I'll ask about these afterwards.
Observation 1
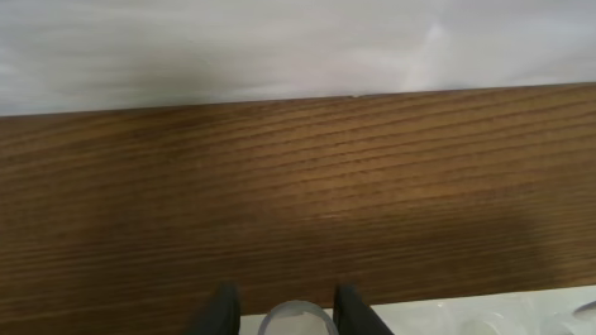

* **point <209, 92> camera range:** 26cm
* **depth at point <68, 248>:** 22cm
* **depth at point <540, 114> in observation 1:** 30cm
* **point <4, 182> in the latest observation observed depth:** 23cm
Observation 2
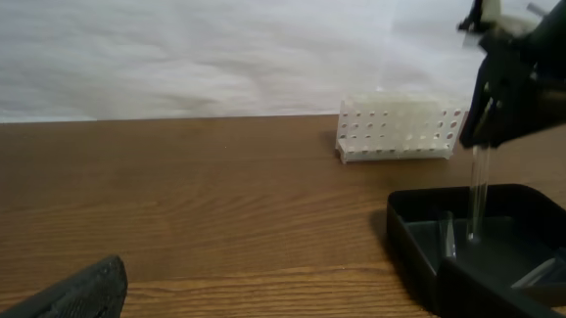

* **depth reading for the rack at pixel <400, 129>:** 47cm
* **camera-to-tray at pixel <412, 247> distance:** 29cm
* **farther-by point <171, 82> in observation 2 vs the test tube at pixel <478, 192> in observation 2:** 23cm
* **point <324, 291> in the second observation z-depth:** 29cm
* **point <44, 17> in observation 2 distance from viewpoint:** 51cm
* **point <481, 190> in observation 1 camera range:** 26cm
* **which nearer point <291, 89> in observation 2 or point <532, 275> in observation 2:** Point <532, 275> in observation 2
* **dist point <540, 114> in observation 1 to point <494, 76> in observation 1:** 4cm
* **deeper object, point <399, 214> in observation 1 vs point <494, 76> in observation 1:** Point <494, 76> in observation 1
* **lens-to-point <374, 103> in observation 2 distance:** 45cm
